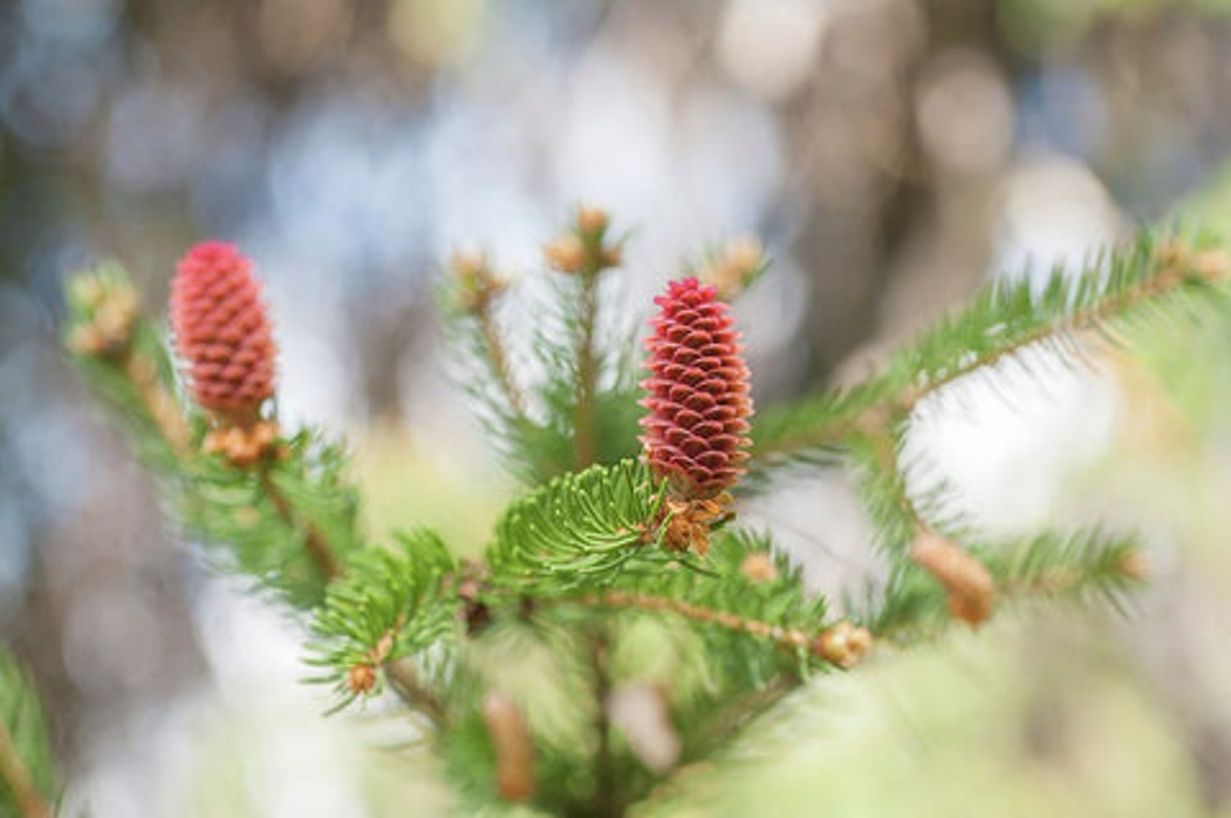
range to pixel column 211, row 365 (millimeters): 329
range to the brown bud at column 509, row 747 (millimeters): 336
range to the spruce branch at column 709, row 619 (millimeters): 337
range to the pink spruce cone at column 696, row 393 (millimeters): 273
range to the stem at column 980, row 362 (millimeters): 353
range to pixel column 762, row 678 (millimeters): 354
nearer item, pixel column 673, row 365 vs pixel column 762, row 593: pixel column 673, row 365
